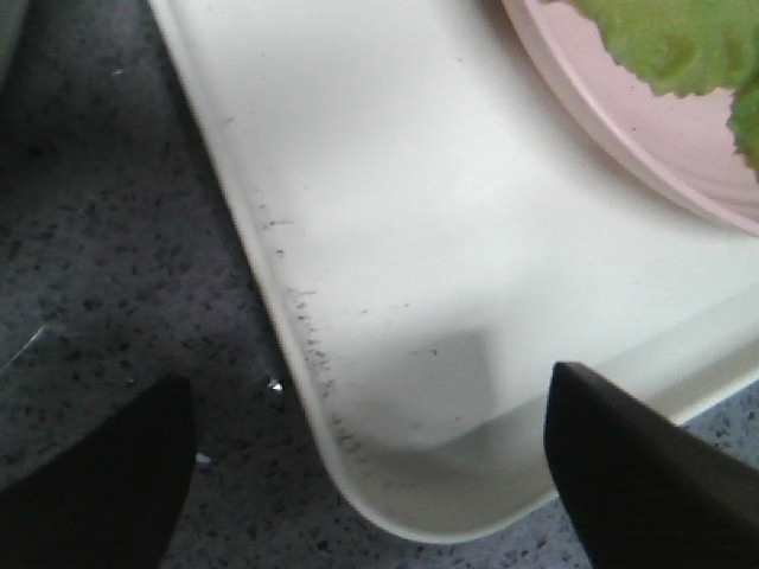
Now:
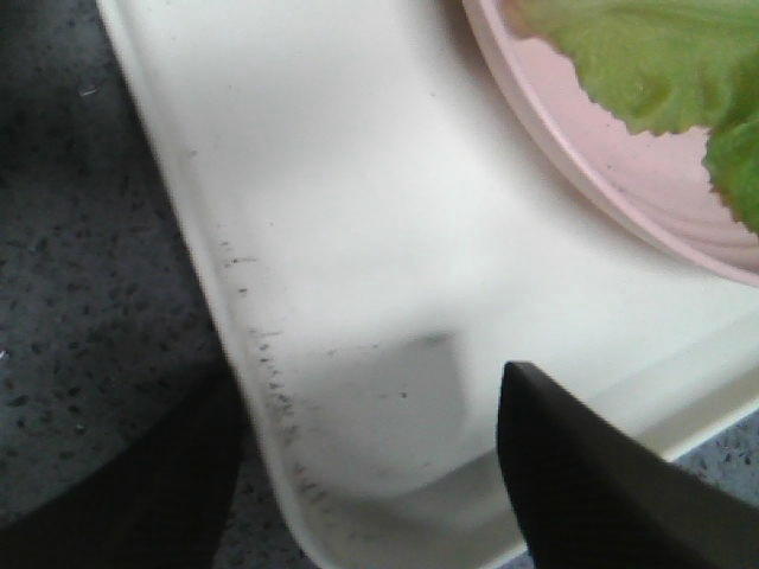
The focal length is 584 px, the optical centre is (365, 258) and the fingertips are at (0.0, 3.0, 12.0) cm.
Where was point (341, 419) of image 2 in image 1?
[375, 375]
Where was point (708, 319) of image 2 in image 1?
[731, 283]
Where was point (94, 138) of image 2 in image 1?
[136, 105]
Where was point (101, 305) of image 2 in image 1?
[147, 267]
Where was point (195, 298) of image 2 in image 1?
[235, 259]
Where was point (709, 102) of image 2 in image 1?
[734, 63]
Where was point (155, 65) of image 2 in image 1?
[194, 35]
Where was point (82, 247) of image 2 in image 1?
[128, 211]
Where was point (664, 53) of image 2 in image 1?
[688, 14]
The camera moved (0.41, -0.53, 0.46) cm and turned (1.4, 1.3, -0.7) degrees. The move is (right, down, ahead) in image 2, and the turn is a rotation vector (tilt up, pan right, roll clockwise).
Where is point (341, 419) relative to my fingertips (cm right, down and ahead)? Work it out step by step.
Match in image 1: (375, 375)
Lens distortion: small
Without the rotation = (375, 375) rotated by (-1.4, -1.3, 0.7) degrees = (360, 390)
Shift in y = 390 - 419 = -29 px
Pixels from centre = 390 - 258 = 132 px
Depth = (focal length * move down - pixels from centre * move ahead) / shift = (584 * (-0.53) - 132 * 0.46) / (-29) = (-309.52 - 60.72) / (-29) = -370.24 / (-29) = 12.8 cm
Right of the camera = (x - centre x) * depth / focal length = (341 - 365) * 12.8 / 584 = -0.5 cm
Down from the camera = (y - centre y) * depth / focal length = (419 - 258) * 12.8 / 584 = 3.5 cm
Offset = (right, down, depth) - fingertips = (-0.5, 3.5, 12.8) - (0.0, 3.0, 12.0) = (-0.5, 0.5, 0.8) cm
Between the fingers? maybe
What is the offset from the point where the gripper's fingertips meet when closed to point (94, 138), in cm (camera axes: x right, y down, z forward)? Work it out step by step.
Match in image 1: (136, 105)
Lens distortion: small
Without the rotation = (136, 105) rotated by (-1.4, -1.3, 0.7) degrees = (124, 116)
Shift in x = 124 - 94 = 30 px
Pixels from centre = 124 - 365 = -241 px
Depth = (focal length * move right - pixels from centre * move ahead) / shift = (584 * 0.41 - (-241) * 0.46) / 30 = (239.44 - (-110.86)) / 30 = 350.3 / 30 = 11.7 cm
Right of the camera = (x - centre x) * depth / focal length = (94 - 365) * 11.7 / 584 = -5.4 cm
Down from the camera = (y - centre y) * depth / focal length = (138 - 258) * 11.7 / 584 = -2.4 cm
Offset = (right, down, depth) - fingertips = (-5.4, -2.4, 11.7) - (0.0, 3.0, 12.0) = (-5.4, -5.4, -0.3) cm
Between the fingers? no
